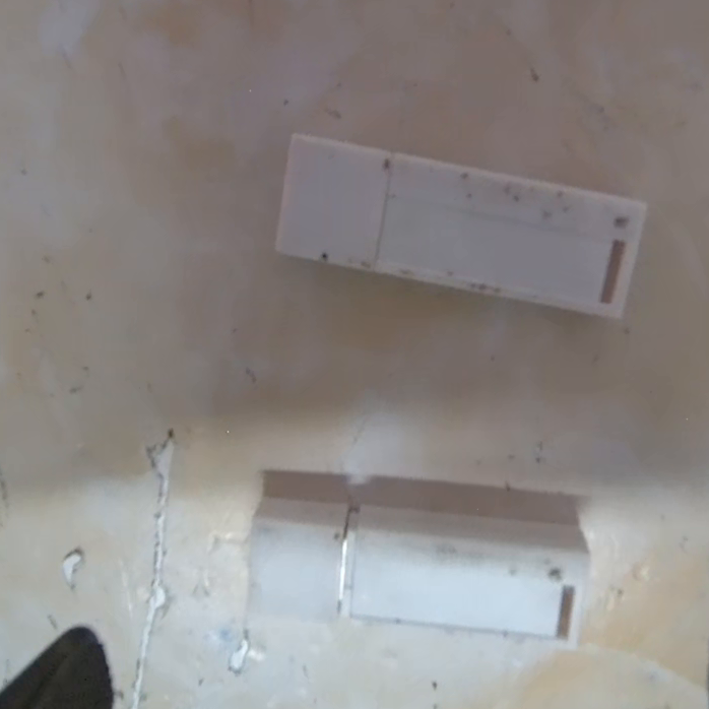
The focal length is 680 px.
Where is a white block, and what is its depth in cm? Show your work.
Location: (379, 210)
Endpoints: (284, 193), (635, 260)
Span in pixels = sqrt((635 - 284)^2 + (260 - 193)^2) = 357 px
Physical span: about 5.7 cm
Distance = focal length * physical span / span in pixels = 680 * 5.7 / 357 = 10.9 cm
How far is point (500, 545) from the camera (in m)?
0.118
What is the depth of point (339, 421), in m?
0.121
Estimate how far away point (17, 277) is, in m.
0.117
